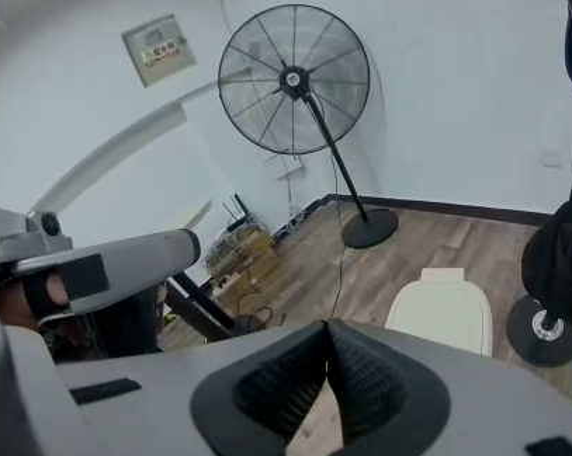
Depth reading at point (318, 226)? Roughly is fine. -> 6 ft, roughly.
Give the depth of point (297, 136) relative to the camera. Roughly is fine. -> The depth is 4 ft.
Range to point (162, 341)? Roughly is fine. -> Maybe 6 ft.
Does point (138, 177) lie farther from the camera than point (242, 28)? (Y/N) -> Y.
Say which is nearer to the lens: point (498, 239) or point (236, 302). -> Looks like point (498, 239).
Distance of point (236, 302) relative to point (318, 226)? Roughly is fine. -> Roughly 3 ft.
Point (162, 341) from point (498, 239), distance? Roughly is fine. -> Around 9 ft.
